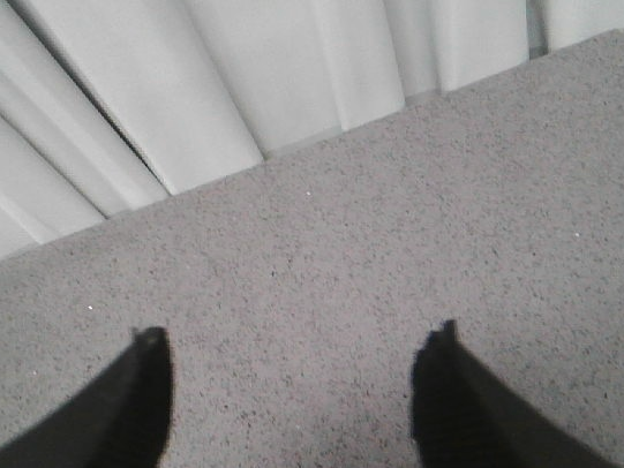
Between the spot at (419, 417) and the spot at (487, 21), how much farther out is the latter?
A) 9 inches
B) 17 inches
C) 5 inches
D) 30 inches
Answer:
B)
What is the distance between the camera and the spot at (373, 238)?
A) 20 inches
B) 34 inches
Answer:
A)
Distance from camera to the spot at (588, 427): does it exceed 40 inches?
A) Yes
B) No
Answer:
B)
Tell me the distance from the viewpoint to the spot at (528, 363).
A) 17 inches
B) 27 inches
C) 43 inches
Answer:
A)
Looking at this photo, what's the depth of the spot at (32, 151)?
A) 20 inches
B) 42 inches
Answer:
A)
